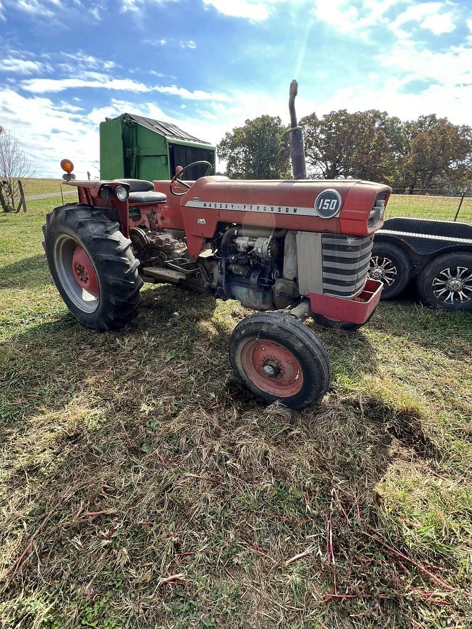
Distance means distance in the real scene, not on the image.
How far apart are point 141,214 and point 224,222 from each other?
4.84 ft

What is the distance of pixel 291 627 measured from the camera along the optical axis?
4.02 ft

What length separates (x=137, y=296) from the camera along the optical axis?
2945 mm

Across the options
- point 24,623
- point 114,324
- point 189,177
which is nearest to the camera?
point 24,623

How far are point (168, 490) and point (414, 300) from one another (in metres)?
3.75

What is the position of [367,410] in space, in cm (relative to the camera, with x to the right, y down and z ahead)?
(92, 67, 224)

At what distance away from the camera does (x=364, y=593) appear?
1318mm

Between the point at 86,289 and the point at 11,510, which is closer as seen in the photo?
the point at 11,510

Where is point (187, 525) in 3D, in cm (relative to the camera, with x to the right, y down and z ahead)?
(-23, 101, 153)

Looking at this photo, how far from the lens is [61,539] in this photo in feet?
4.81

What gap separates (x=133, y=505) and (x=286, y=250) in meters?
1.95

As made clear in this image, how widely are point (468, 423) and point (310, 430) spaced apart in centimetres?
113

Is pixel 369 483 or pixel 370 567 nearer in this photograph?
pixel 370 567

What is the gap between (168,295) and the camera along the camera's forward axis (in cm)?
416

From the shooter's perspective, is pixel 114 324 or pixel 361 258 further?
pixel 114 324

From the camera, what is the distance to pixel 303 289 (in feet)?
8.27

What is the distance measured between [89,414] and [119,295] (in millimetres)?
1067

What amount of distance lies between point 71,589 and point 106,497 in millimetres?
386

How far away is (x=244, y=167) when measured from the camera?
2741cm

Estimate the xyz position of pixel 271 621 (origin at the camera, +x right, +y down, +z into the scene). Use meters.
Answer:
(0.14, 1.19, 1.24)

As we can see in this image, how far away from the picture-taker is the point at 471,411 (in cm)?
230

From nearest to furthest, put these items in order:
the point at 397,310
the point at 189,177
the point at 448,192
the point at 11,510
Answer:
the point at 11,510 < the point at 397,310 < the point at 189,177 < the point at 448,192

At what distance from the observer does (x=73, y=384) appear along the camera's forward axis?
95.9 inches
